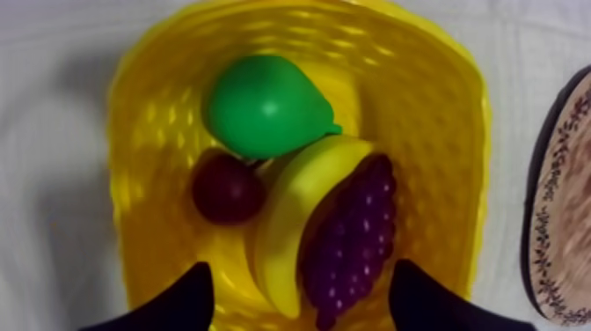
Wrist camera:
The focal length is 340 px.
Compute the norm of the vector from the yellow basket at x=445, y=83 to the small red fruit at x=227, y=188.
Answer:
I get 15 centimetres.
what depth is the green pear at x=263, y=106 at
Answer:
20 centimetres from the camera.
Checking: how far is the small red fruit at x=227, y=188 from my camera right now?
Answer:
Approximately 22 centimetres.
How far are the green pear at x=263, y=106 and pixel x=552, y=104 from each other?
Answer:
Somewhere around 29 centimetres.
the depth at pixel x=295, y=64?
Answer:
About 21 centimetres.
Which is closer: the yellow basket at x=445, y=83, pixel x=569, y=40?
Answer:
Pretty sure it's the yellow basket at x=445, y=83.
